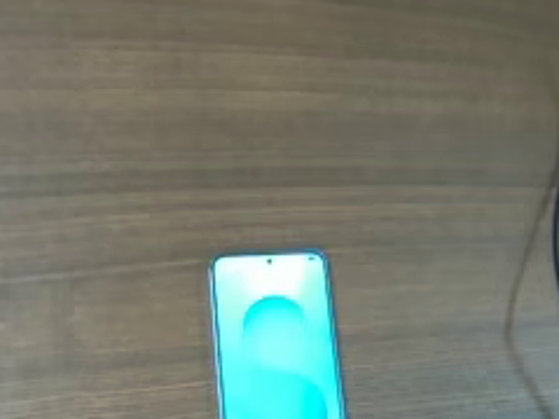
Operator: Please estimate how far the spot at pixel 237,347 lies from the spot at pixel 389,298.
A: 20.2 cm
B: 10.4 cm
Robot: B
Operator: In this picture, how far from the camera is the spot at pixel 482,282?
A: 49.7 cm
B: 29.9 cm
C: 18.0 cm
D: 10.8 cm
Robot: A
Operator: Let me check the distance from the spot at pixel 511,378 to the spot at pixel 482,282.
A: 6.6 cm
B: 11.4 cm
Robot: A
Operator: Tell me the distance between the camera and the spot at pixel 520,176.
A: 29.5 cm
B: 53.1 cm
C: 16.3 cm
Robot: B
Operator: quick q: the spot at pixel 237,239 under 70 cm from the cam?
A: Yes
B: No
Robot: A
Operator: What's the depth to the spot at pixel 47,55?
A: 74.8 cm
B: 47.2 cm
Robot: B
